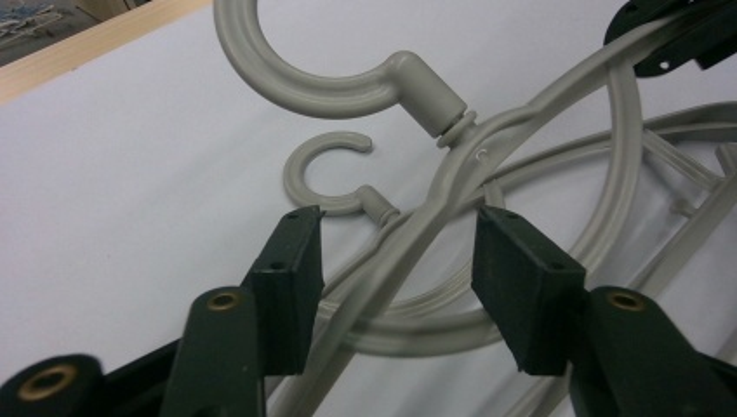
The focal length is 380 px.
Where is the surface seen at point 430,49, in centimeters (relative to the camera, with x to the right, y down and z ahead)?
(5.0, -13.0, 30.6)

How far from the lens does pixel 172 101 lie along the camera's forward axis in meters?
0.271

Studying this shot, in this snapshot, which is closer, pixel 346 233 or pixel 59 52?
pixel 346 233

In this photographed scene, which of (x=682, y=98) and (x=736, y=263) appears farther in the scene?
(x=682, y=98)

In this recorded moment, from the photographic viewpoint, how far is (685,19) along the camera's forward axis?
118 millimetres

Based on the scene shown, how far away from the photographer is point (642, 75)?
128 millimetres

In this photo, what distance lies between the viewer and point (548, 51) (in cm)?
30.3

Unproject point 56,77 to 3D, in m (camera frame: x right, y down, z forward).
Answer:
(-0.257, -0.108, 0.307)

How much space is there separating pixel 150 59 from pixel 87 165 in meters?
0.113

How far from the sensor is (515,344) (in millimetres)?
80

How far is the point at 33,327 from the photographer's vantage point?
0.579 feet

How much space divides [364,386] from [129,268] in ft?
0.441

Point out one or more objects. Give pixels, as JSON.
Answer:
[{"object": "raised hanger", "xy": [303, 82]}]

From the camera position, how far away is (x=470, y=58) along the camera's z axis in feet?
0.982

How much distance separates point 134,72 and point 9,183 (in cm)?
11.7

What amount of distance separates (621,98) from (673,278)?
4.56 inches

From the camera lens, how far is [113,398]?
60 mm

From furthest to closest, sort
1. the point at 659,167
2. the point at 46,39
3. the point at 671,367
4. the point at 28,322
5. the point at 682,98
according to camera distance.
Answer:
the point at 46,39, the point at 682,98, the point at 659,167, the point at 28,322, the point at 671,367
